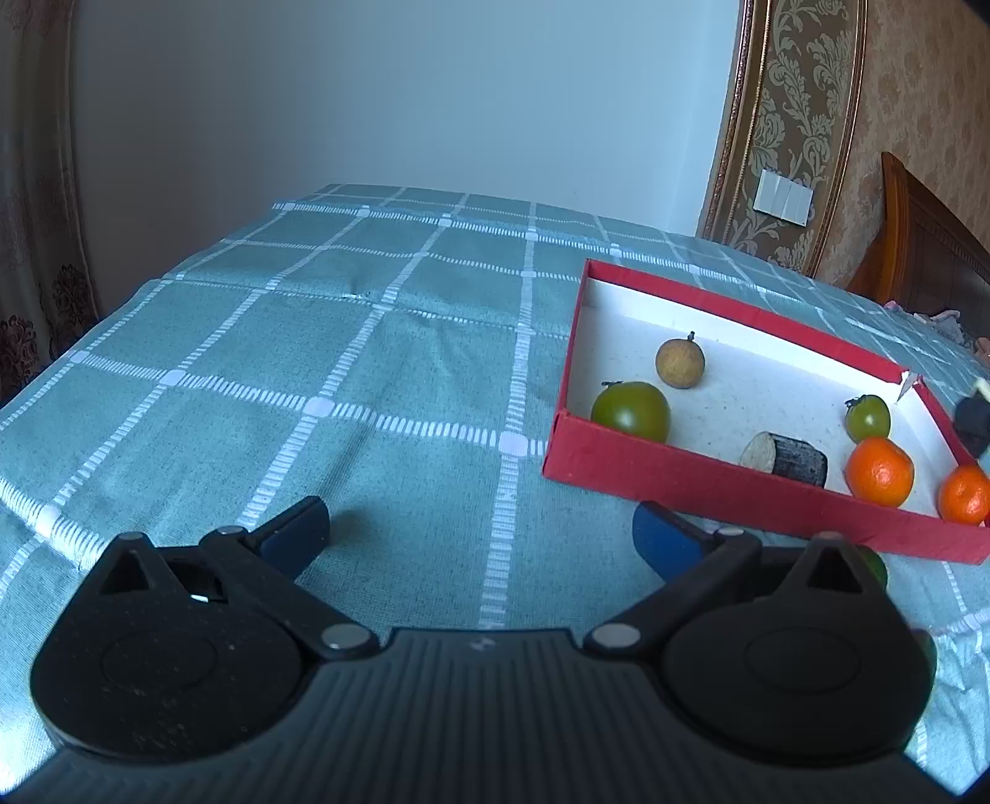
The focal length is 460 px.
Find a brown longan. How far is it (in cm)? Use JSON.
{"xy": [680, 362], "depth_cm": 23.7}
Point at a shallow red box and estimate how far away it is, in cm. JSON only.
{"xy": [731, 488], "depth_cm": 15.8}
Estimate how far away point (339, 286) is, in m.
0.307
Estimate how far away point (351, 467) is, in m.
0.177
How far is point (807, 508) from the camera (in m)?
0.151
